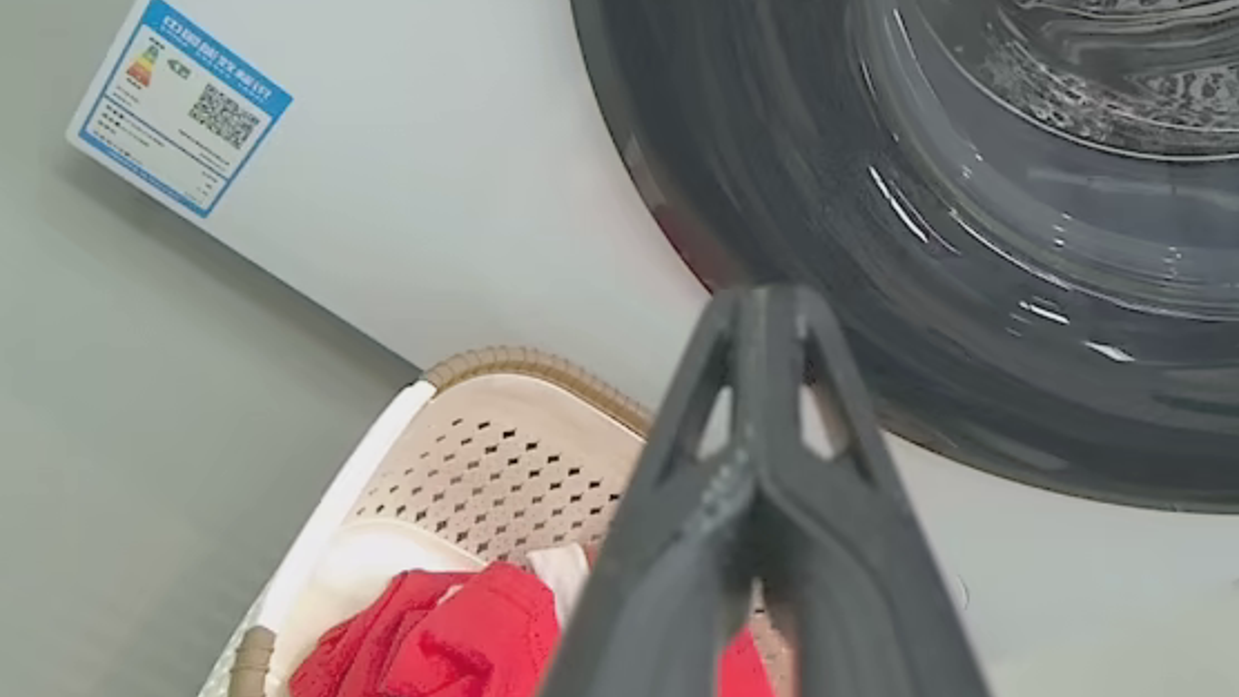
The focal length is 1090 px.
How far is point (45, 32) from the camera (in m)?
0.581
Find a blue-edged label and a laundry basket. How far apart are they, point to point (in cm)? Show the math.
Blue-edged label: at (188, 105), depth: about 49.1 cm
Laundry basket: at (495, 455), depth: about 51.4 cm
Offset across the image: about 21.2 cm
Depth offset = 51.4 - 49.1 = 2.3 cm
Total distance = sqrt(offset across the image^2 + depth offset^2) = sqrt(21.2^2 + 2.3^2) = 21.3 cm
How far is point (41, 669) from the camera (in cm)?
43.9
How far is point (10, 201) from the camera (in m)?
0.525
